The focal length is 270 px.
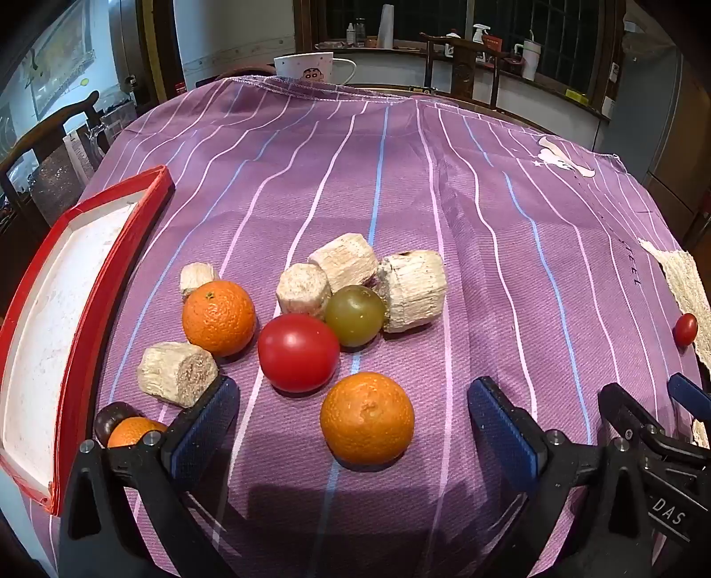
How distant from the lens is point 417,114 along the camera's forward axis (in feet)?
0.965

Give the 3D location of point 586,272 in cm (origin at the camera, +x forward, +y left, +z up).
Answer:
(14.5, -17.0, 1.9)

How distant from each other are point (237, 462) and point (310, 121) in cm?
37.7

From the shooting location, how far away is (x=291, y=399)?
10.8 cm

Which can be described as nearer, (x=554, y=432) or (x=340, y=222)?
(x=554, y=432)

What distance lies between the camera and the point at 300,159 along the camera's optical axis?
0.231 meters

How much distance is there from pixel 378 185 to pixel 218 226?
0.121 m

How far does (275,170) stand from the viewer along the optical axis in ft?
0.705

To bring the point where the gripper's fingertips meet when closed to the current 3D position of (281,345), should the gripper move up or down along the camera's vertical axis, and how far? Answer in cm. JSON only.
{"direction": "up", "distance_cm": 1.8}

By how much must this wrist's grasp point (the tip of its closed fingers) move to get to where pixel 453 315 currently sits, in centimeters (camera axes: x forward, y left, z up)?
(0.0, -5.0, 2.6)

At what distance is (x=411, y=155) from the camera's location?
22.3cm

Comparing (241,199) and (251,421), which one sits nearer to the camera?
(251,421)

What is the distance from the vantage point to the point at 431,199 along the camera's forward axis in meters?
0.188

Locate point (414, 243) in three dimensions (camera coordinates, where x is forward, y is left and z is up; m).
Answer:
(0.160, -0.036, 0.033)

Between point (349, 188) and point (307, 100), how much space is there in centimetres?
30.4

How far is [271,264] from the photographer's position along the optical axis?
152 millimetres

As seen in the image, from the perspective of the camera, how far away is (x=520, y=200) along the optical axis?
19.5cm

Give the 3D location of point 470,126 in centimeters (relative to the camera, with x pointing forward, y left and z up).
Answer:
(32.5, -17.7, 26.1)

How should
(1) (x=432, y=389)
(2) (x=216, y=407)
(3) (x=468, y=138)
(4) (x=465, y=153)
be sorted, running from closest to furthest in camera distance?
(2) (x=216, y=407)
(1) (x=432, y=389)
(4) (x=465, y=153)
(3) (x=468, y=138)

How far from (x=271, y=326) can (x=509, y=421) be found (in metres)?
0.092

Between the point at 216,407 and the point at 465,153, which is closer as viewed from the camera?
the point at 216,407

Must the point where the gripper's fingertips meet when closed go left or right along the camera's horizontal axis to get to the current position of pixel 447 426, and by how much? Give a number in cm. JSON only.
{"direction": "right", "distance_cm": 3.9}

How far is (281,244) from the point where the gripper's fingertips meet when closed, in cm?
8.6

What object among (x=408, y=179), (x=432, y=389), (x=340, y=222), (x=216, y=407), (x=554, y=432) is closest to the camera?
(x=554, y=432)

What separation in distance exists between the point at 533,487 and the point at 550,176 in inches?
12.53

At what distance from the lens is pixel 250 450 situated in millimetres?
94

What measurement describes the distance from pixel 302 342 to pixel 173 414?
7.7 centimetres
